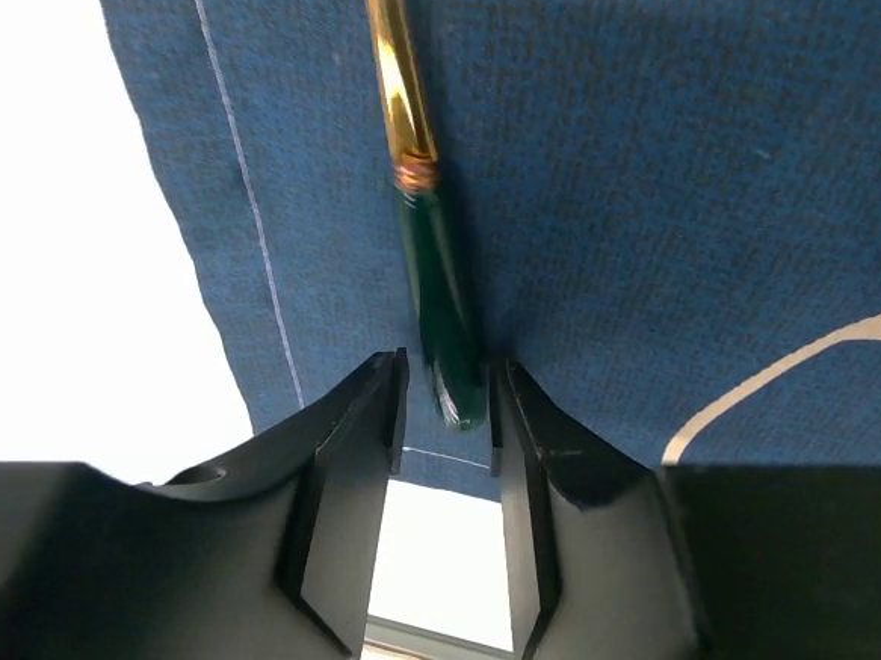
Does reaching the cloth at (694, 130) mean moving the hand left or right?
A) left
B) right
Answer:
B
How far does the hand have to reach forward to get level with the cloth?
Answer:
5 mm
